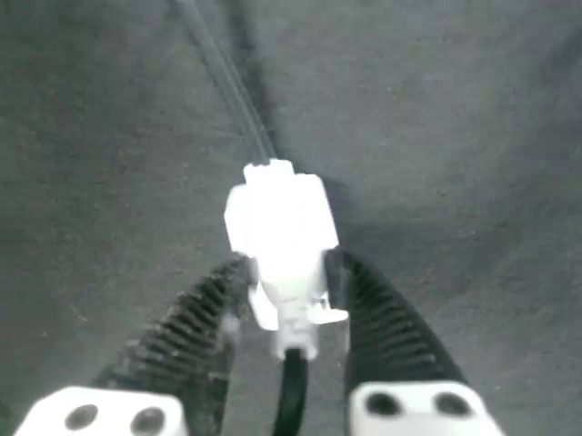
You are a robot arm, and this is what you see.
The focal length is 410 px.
Q1. Point (452,252) or point (327,379): which one is farther away from the camera?
A1. point (327,379)

Q2. i need the depth for point (399,331)
(in mm)
A2. approximately 96 millimetres

Q3. Tell me how far into the scene point (133,34) sits, measured from the camera. (in mm)
A3. approximately 98 millimetres

Q4. How long would a straight line from point (455,29) to point (452,252) be, in mm?
A4. approximately 65 millimetres

Q5. Ranking point (355,141) and point (409,357) by distance from the camera, which comes out farther?
A5. point (355,141)

Q6. How far is point (455,29) from where the picture was taken, in mm?
A6. approximately 93 millimetres

